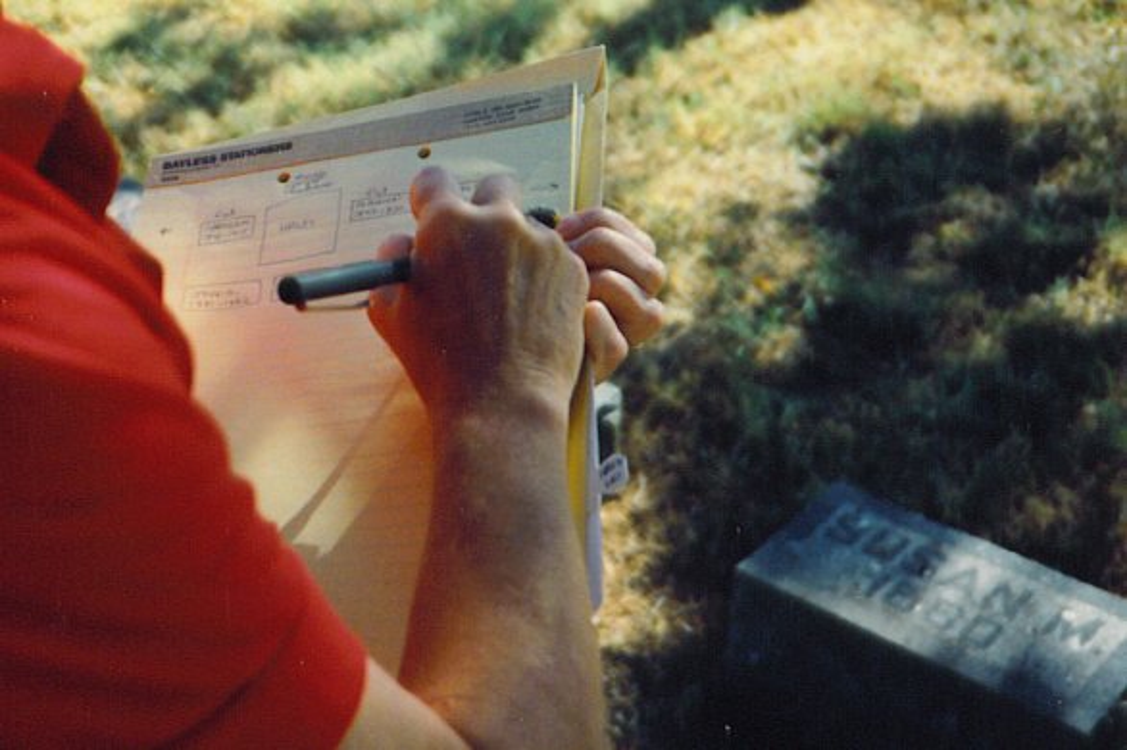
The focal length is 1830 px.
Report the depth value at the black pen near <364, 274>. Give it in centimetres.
I'd say 82.4 centimetres.

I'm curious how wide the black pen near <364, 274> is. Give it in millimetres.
13 millimetres or so.

